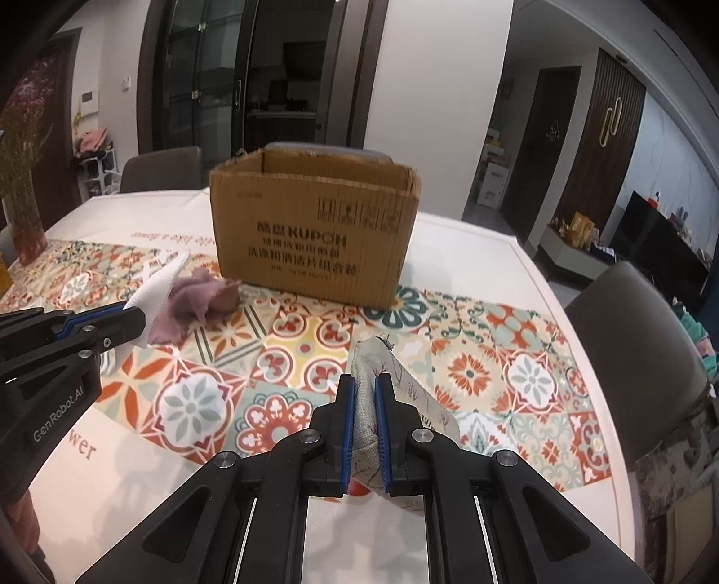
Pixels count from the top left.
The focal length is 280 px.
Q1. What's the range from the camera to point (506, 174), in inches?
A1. 112.7 inches

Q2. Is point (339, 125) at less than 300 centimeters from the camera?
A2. yes

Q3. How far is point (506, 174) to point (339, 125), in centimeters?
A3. 259.4 centimeters

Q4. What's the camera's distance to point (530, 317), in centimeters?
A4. 38.3 centimeters

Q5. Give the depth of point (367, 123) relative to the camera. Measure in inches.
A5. 44.7 inches

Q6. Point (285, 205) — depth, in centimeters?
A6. 26.3 centimeters

